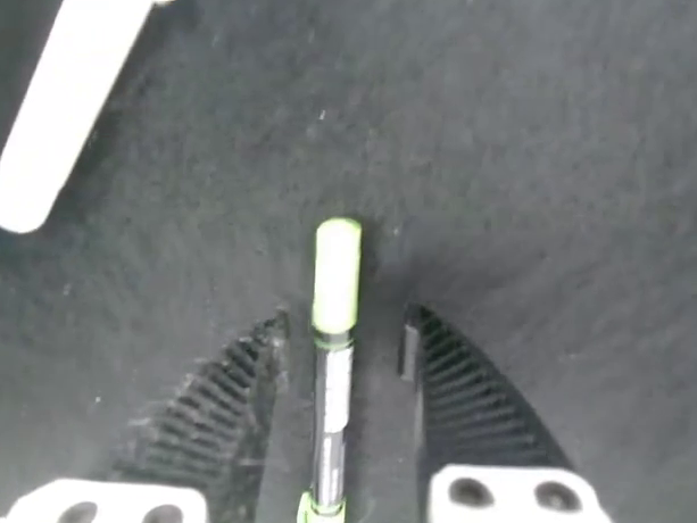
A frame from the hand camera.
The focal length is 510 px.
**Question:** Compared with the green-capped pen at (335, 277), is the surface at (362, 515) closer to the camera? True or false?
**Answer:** False.

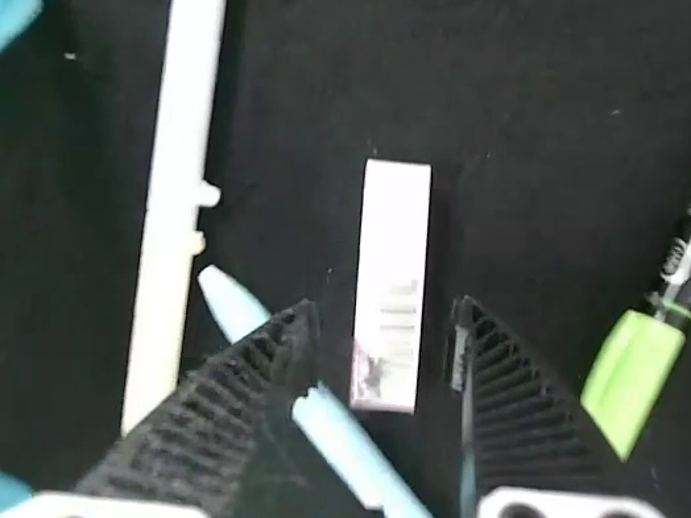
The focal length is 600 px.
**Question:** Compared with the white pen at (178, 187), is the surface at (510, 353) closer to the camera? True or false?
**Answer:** True.

